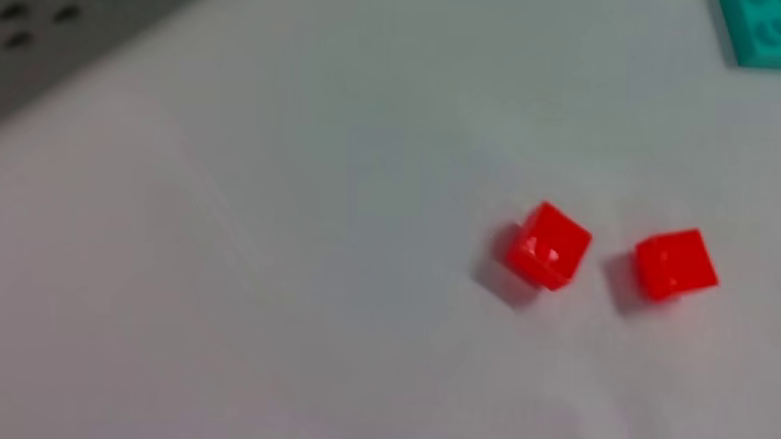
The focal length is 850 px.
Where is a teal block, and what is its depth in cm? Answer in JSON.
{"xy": [774, 21], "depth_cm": 27.7}
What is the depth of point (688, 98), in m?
0.266
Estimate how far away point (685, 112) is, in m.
0.263
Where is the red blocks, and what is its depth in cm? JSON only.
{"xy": [549, 246], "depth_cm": 21.3}
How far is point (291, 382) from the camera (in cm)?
19.0
